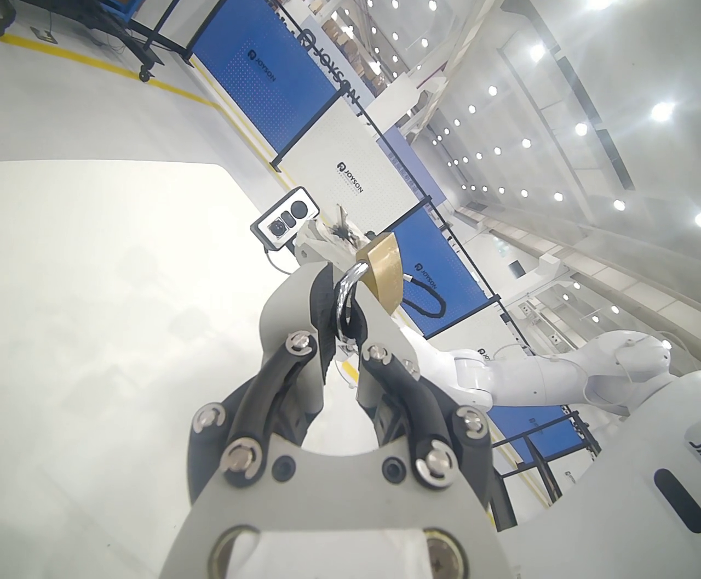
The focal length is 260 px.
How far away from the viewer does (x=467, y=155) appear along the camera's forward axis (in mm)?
7031

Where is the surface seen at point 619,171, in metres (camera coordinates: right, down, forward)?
(4.876, -2.060, 4.168)

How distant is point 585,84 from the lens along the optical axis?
3856mm

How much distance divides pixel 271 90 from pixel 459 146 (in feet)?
20.18

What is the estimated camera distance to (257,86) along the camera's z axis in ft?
8.67

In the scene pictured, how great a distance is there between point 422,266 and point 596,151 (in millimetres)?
4431

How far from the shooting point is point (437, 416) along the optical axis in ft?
0.24

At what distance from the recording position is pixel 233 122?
2.83 m

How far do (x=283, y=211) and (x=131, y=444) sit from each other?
27.7cm

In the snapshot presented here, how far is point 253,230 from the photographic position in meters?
0.26

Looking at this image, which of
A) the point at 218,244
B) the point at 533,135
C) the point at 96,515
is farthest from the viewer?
the point at 533,135

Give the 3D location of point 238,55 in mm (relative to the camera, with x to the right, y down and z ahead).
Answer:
(-1052, -2408, 2555)

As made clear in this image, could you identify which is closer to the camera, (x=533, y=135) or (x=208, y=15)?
(x=208, y=15)

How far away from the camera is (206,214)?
53.0 centimetres

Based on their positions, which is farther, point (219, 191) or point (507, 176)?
point (507, 176)

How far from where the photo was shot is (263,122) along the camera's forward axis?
9.169ft

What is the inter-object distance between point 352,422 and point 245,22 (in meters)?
3.61
